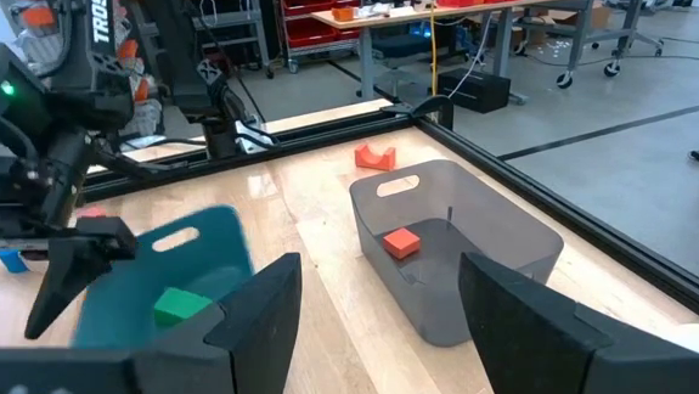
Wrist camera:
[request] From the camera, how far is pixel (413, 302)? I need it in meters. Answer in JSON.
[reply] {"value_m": 0.346}
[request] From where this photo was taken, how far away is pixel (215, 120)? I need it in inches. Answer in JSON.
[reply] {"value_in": 25.1}
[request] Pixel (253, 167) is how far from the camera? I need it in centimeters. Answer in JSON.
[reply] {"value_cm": 66.3}
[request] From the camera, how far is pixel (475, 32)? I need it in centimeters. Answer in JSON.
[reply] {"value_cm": 350.2}
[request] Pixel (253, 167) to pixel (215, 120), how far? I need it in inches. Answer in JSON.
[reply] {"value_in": 3.8}
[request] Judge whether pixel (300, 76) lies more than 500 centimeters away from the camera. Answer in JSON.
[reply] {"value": false}
